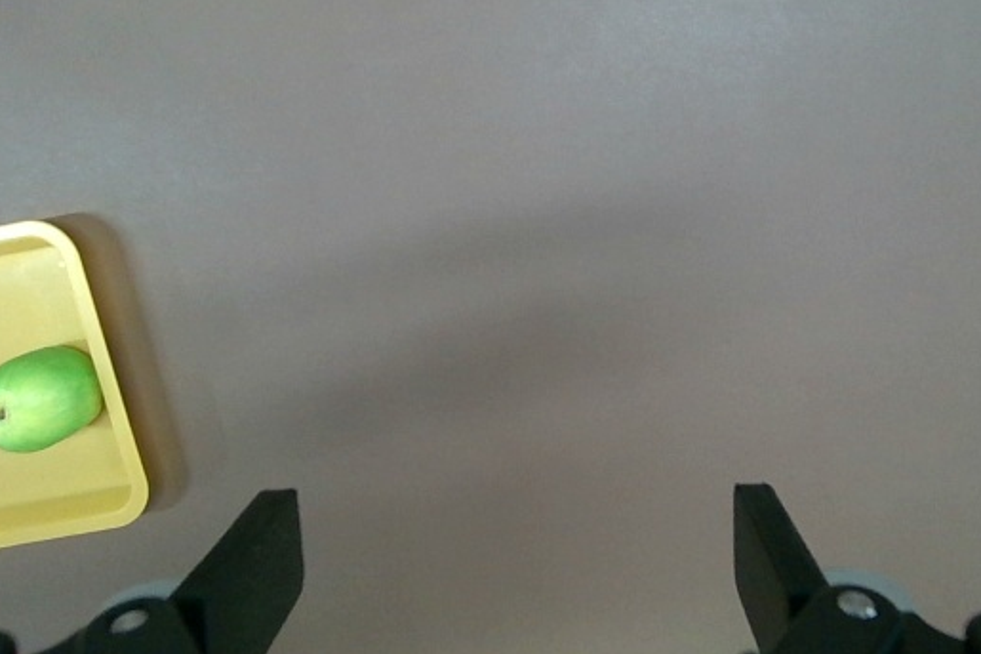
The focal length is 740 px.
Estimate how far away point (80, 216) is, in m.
0.60
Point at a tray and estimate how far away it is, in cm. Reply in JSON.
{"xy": [67, 506], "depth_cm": 62.7}
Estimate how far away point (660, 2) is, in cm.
54.7
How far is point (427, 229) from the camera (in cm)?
58.6
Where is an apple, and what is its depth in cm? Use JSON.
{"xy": [39, 397], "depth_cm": 56.0}
